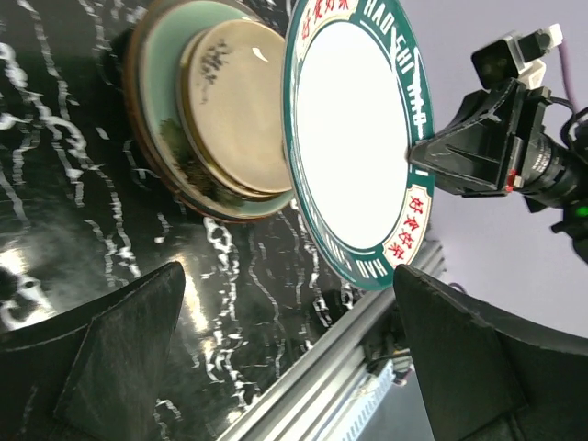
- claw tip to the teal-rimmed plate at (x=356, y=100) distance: 14.5 centimetres
